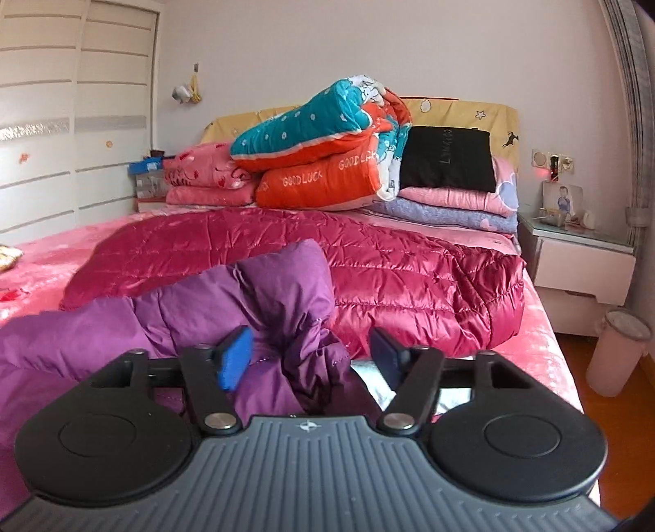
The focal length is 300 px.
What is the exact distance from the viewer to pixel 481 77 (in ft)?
3.856

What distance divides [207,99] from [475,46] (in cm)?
179.7

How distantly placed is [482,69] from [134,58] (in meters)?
2.560

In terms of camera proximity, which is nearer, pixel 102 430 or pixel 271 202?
pixel 102 430

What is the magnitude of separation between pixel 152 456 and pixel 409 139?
1286 mm

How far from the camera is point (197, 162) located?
1.341 m

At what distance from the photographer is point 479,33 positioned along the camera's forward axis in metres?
1.089

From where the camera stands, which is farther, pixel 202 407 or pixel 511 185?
pixel 511 185

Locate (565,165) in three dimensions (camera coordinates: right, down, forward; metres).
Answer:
(1.214, -0.554, 1.116)

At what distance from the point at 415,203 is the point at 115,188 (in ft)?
6.997

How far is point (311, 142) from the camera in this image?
98.7 centimetres

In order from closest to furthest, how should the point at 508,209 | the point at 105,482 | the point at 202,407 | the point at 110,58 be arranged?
the point at 105,482, the point at 202,407, the point at 508,209, the point at 110,58

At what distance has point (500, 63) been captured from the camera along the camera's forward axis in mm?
1104

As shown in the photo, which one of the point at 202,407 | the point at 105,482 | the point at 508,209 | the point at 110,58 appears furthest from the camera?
the point at 110,58

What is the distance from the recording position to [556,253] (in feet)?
3.064

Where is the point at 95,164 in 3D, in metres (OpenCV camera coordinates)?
(-1.688, -0.807, 1.650)

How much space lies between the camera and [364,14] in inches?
50.70

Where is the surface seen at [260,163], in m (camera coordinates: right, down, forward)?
(-0.267, -0.448, 1.156)

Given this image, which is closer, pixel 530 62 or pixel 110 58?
pixel 530 62

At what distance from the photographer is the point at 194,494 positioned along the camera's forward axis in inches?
1.50

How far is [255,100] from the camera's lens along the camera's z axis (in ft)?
5.587

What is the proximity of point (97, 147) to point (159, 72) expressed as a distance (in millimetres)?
905

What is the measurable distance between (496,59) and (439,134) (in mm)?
700
